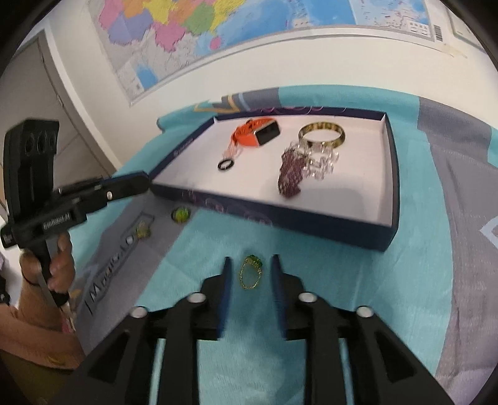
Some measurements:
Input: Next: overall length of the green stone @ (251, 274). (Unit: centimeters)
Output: 2.7 centimeters
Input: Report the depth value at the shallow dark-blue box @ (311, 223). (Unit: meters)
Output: 0.128 meters
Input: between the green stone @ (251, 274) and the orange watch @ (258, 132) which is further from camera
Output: The orange watch
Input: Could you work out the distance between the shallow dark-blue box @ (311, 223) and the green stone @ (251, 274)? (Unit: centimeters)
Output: 5.9 centimeters
